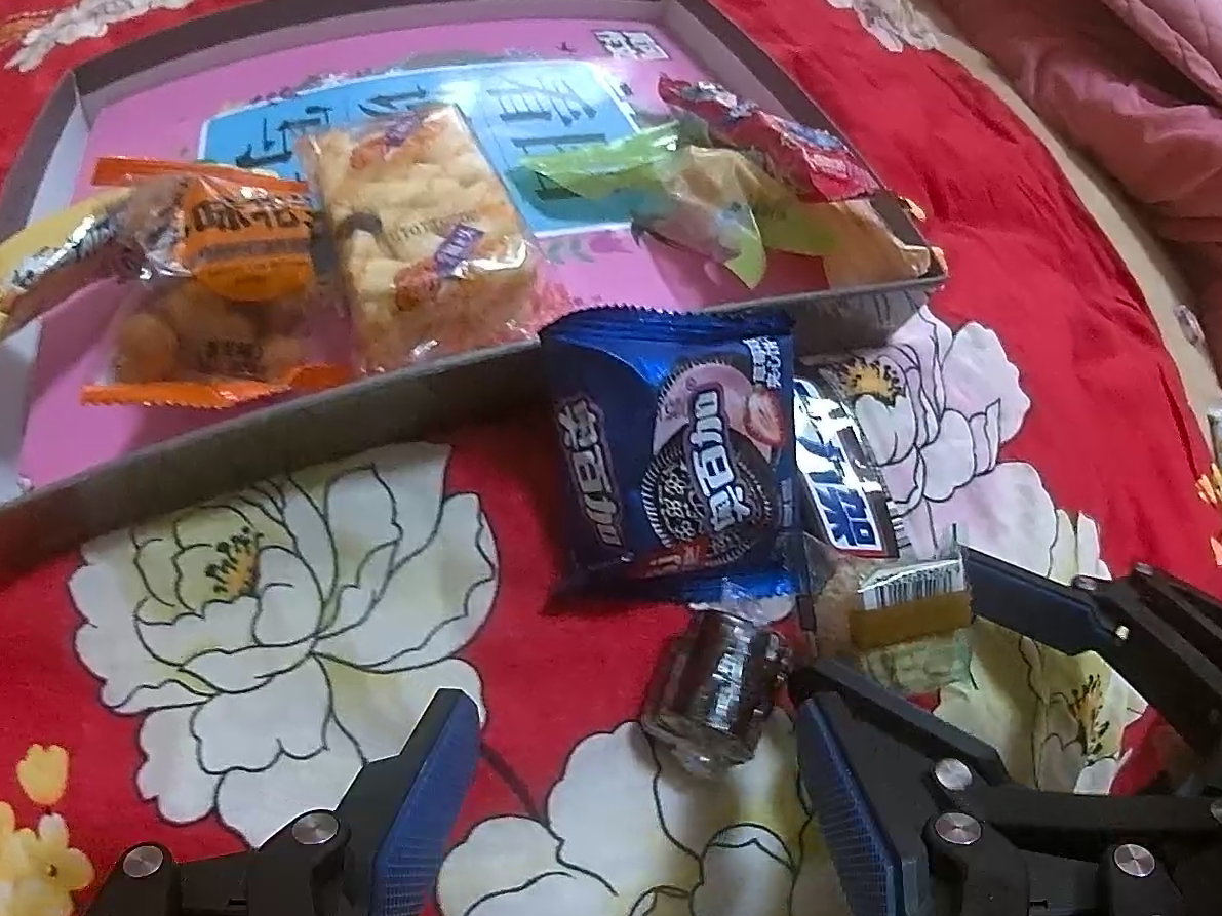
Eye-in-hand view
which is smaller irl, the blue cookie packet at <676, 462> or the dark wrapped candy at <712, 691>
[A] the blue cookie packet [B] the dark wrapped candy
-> [B]
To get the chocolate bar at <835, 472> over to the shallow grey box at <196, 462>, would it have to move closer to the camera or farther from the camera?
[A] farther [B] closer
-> [B]
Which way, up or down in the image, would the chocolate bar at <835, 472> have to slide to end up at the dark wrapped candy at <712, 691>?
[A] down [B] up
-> [A]
